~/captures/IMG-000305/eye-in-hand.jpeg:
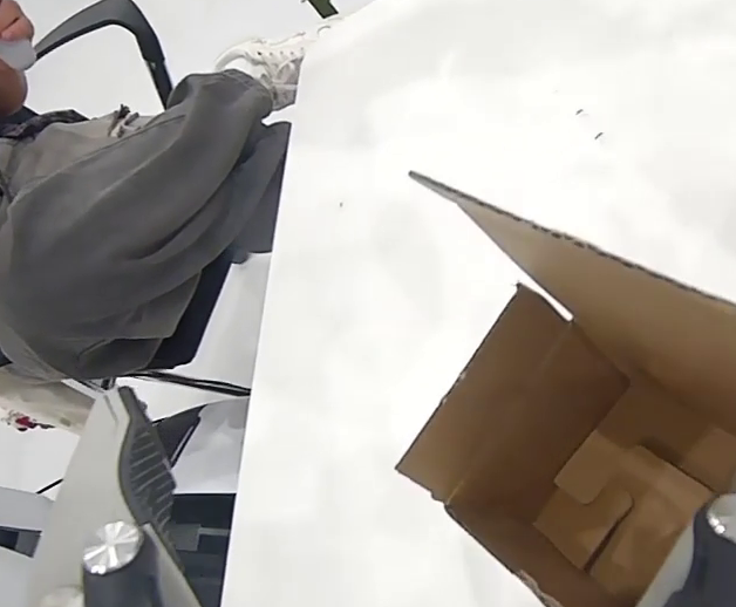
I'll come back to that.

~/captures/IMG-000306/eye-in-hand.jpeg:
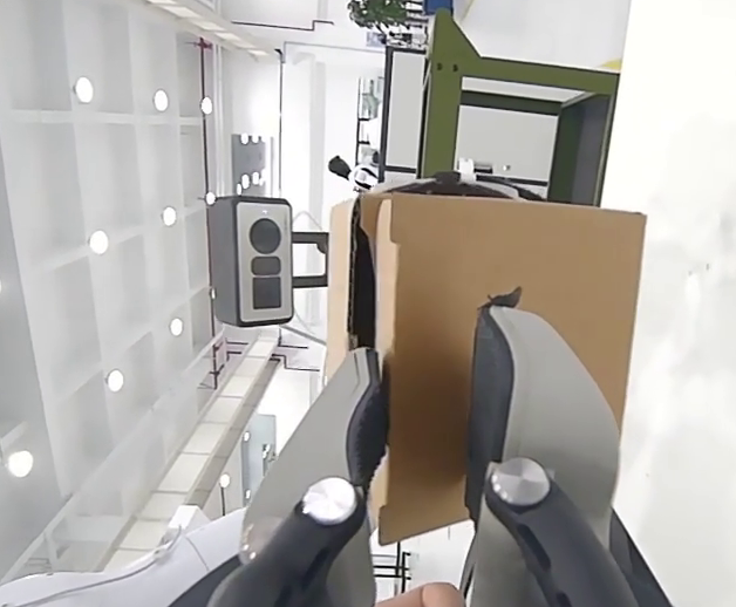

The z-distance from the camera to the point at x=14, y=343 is 443 cm.
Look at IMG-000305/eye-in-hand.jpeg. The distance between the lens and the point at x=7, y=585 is 40 cm.
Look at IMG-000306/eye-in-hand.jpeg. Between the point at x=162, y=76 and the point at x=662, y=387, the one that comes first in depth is the point at x=662, y=387.
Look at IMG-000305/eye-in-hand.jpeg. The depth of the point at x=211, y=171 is 54 cm.
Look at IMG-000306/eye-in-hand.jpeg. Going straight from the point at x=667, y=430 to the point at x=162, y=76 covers 626 cm.
